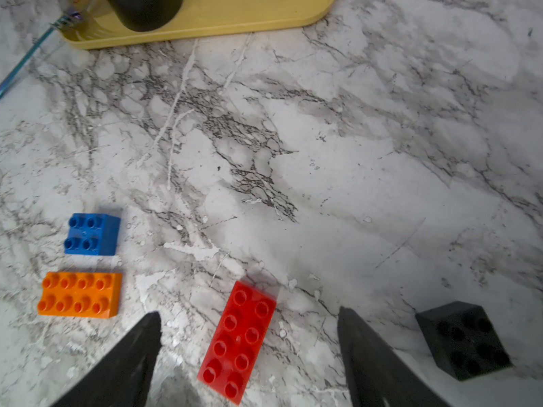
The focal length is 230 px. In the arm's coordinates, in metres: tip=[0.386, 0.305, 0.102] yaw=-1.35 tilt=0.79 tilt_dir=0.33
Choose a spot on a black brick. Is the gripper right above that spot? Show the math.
Black brick: at (462, 340)
Going straight down, the gripper lands at: (259, 308)
Gap right in the picture ≈ 0.122 m
Gap up in the picture ≈ -0.014 m
Picture right, in the arm's axes = (cos(yaw), sin(yaw)) = (cos(-1.35), sin(-1.35)) = (0.219, -0.976)
Picture up, in the arm's axes = (-sin(yaw), cos(yaw)) = (0.976, 0.219)
Move = gap right × picture right + gap up × picture up = 0.122 × (0.219, -0.976) + (-0.014) × (0.976, 0.219) = (0.013, -0.122) m
Target = tip + move = (0.386, 0.305) + (0.013, -0.122) = (0.399, 0.183) m
Distance to move = √(0.013² + (-0.122)²) = 0.123 m
Lined up (within 0.02 m)? 0.123 ≥ 0.02, so no
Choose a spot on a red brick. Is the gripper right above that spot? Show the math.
Red brick: at (236, 341)
Going straight down, the gripper lands at: (259, 308)
Gap right in the picture ≈ -0.016 m
Gap up in the picture ≈ -0.020 m
Picture right, in the arm's axes = (cos(yaw), sin(yaw)) = (cos(-1.35), sin(-1.35)) = (0.219, -0.976)
Picture up, in the arm's axes = (-sin(yaw), cos(yaw)) = (0.976, 0.219)
Move = gap right × picture right + gap up × picture up = -0.016 × (0.219, -0.976) + (-0.020) × (0.976, 0.219) = (-0.023, 0.011) m
Target = tip + move = (0.386, 0.305) + (-0.023, 0.011) = (0.363, 0.316) m
Distance to move = √((-0.023)² + 0.011²) = 0.025 m
Lined up (within 0.02 m)? 0.025 ≥ 0.02, so no
